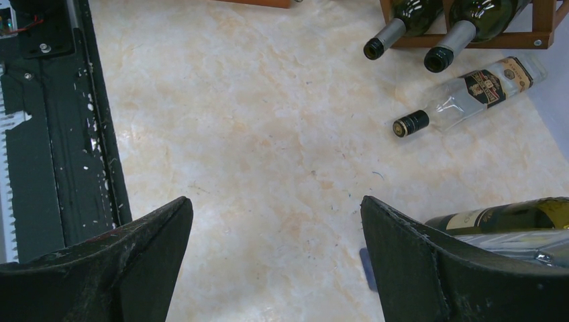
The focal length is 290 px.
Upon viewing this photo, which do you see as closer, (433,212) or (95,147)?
(95,147)

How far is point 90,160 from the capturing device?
1.340 ft

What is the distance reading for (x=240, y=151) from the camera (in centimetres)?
43.9

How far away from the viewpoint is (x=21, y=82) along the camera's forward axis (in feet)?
1.387

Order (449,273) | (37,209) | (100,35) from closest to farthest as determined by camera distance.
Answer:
(449,273)
(37,209)
(100,35)

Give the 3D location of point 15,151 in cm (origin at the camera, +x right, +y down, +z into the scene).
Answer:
(-37.0, -1.6, 39.4)

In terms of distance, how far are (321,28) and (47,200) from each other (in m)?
0.501

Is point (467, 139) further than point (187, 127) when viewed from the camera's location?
Yes

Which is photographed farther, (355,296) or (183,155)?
(183,155)

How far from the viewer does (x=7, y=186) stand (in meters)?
0.381

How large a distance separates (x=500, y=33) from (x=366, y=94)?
0.192 metres

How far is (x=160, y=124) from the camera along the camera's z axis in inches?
17.21

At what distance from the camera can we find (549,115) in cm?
51.5

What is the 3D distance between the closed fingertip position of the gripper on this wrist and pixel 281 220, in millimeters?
275

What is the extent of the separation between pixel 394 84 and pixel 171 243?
48.4 cm

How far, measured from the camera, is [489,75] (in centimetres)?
45.2

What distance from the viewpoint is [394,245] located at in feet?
0.348

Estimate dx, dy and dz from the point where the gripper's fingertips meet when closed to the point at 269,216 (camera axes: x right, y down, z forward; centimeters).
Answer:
(-1.8, 5.6, 26.8)

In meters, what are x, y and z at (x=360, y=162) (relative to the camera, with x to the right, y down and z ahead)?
(0.119, 0.000, 0.456)

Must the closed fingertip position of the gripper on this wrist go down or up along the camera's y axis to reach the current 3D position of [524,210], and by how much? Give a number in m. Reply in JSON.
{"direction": "down", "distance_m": 0.025}

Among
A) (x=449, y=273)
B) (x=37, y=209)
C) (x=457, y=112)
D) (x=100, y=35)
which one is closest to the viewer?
(x=449, y=273)

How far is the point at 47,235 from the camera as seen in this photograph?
370 millimetres

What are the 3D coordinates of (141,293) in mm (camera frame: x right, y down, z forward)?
(-47, 42, 93)

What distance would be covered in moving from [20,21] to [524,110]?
0.856 m

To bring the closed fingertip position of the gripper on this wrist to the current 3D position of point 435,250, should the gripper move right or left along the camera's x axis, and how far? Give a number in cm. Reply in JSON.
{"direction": "right", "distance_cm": 4.6}

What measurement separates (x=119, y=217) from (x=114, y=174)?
0.062 meters

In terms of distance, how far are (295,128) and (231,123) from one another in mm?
101
